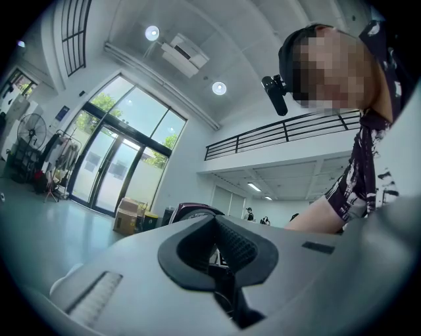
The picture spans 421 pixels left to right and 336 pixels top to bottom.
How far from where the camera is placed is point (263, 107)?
3.072 meters

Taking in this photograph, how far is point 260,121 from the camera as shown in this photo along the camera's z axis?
2.955 metres

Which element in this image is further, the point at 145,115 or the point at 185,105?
the point at 185,105

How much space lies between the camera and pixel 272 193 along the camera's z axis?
4550 mm

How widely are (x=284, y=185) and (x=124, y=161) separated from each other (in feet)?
18.597

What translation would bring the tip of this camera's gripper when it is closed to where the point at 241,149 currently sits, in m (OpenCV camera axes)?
(0.948, -0.578, 2.937)

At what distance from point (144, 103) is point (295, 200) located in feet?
27.959

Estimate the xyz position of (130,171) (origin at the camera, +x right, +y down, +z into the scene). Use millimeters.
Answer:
(-2407, 154, 2490)

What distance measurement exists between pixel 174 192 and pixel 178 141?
71.54 inches

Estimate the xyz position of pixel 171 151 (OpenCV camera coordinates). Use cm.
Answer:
(-145.2, -55.4, 344.2)

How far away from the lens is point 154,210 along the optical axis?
2645mm

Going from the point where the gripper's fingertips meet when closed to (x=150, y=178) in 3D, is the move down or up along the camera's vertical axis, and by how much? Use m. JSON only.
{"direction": "down", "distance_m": 0.324}

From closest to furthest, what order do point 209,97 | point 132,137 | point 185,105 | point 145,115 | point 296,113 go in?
point 296,113
point 132,137
point 145,115
point 185,105
point 209,97

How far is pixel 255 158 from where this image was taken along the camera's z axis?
232.6cm

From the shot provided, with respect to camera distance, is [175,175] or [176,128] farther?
[176,128]

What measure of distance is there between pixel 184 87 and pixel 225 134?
2.810 meters

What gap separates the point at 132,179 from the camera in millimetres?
2493

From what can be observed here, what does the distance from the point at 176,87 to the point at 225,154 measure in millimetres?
3429

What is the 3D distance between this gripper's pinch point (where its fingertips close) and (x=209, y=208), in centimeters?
30.0

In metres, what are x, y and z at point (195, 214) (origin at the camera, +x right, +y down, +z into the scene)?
(-0.059, 0.181, 0.346)

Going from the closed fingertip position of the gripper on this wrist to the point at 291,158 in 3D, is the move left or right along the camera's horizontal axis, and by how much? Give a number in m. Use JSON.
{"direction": "right", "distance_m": 1.631}

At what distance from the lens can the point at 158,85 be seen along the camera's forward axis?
9.564 ft

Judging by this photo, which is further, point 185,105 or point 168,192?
point 185,105

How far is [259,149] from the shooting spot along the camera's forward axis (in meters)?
2.342

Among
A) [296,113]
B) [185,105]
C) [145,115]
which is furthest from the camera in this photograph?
[185,105]

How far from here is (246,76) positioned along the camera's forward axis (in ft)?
9.661

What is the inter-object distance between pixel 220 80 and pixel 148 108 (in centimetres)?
304.1
